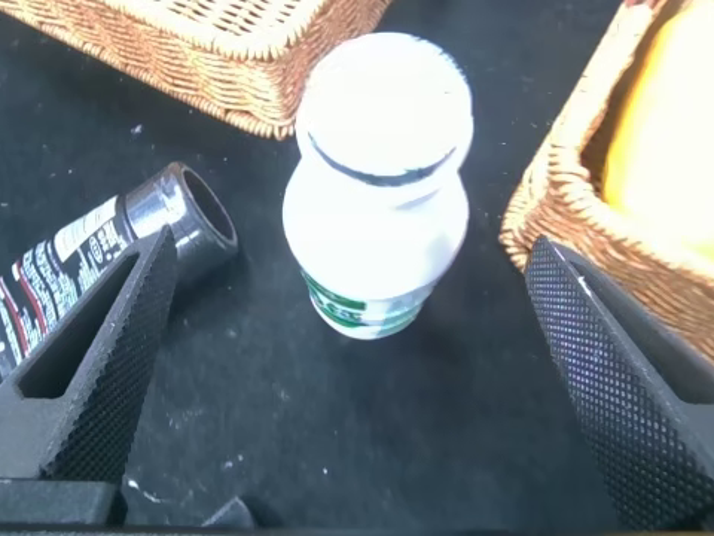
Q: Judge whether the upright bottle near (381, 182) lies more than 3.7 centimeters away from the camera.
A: yes
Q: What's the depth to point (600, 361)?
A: About 9.6 centimeters.
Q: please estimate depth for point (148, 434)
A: Approximately 20.7 centimeters.
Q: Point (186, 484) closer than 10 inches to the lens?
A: yes
